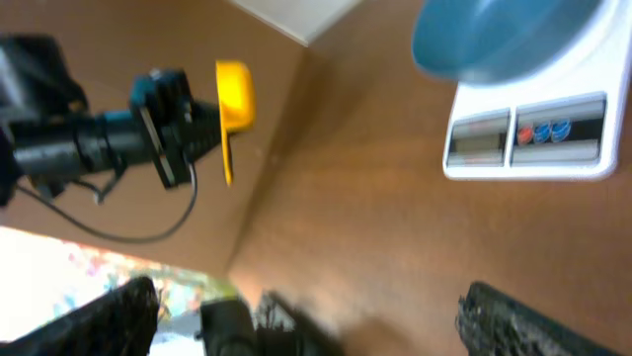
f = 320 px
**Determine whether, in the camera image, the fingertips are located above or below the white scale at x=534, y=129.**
In the camera image, the fingertips are below the white scale at x=534, y=129.

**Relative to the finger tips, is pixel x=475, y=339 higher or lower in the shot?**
In the shot, pixel x=475, y=339 appears lower than the finger tips.

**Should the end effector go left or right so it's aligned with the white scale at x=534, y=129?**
Right, judging by the image.

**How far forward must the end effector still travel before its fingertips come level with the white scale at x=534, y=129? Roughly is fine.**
Approximately 21 cm.

